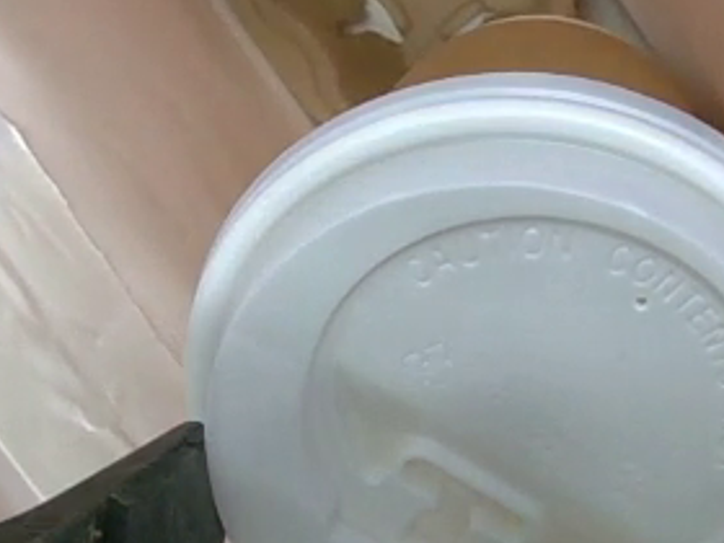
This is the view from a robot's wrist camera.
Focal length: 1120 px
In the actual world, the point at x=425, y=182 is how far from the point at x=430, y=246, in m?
about 0.008 meters
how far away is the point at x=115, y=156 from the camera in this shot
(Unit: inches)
about 9.7 inches
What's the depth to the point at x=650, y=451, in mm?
about 135 millimeters
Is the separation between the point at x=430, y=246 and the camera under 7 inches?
yep
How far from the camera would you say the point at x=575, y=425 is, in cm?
about 13.6 centimeters
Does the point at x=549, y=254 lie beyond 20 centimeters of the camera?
nope
